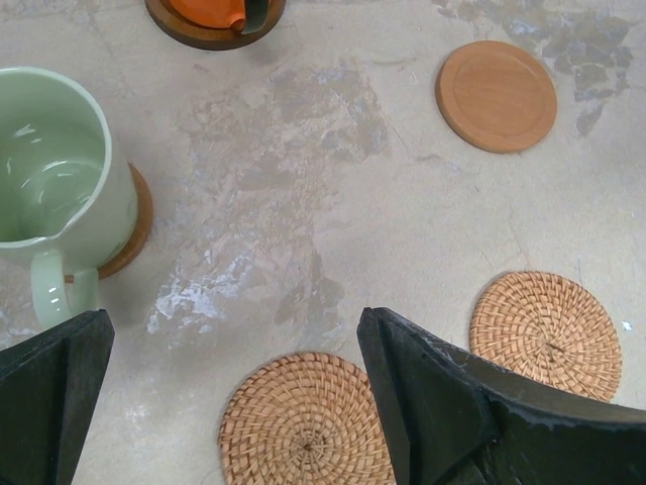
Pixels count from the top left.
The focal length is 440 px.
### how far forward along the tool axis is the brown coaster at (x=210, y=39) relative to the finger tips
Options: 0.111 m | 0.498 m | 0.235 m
0.235 m

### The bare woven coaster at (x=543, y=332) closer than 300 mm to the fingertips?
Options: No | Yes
Yes

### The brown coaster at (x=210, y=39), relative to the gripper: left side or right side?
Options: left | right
left

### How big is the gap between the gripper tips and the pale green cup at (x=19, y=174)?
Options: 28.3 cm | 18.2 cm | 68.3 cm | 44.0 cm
18.2 cm

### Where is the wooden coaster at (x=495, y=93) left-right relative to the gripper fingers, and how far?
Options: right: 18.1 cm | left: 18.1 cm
right: 18.1 cm

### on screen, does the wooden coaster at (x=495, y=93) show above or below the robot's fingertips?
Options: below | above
above

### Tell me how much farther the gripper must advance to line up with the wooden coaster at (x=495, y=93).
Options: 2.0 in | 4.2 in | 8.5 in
8.5 in

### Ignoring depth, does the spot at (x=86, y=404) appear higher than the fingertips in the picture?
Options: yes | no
no

